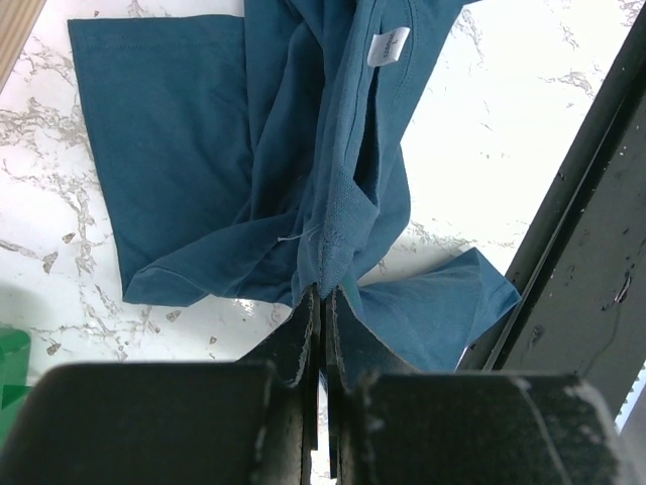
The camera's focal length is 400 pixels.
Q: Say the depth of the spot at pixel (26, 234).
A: about 27.1cm
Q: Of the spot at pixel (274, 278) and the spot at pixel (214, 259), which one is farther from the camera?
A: the spot at pixel (274, 278)
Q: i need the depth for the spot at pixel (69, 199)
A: about 27.3cm
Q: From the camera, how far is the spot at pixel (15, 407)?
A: about 25.7cm
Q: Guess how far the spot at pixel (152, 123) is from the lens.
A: about 27.4cm
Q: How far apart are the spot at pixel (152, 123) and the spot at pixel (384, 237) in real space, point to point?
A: about 17.8cm
